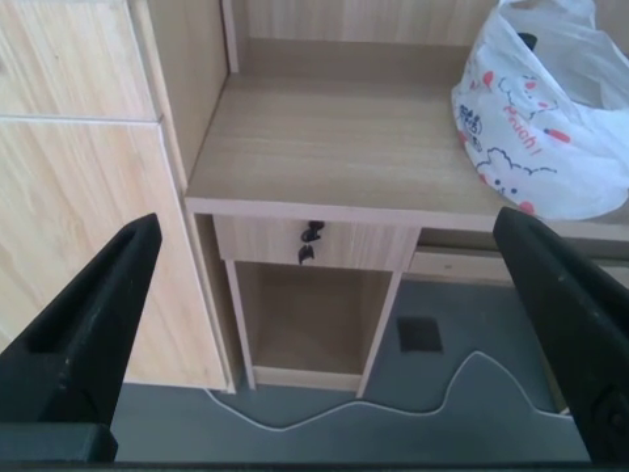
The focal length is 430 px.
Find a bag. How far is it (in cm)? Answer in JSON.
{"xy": [561, 125], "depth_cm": 44.8}
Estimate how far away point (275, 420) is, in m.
0.94
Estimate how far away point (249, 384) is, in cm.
96.0
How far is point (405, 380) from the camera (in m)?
0.99
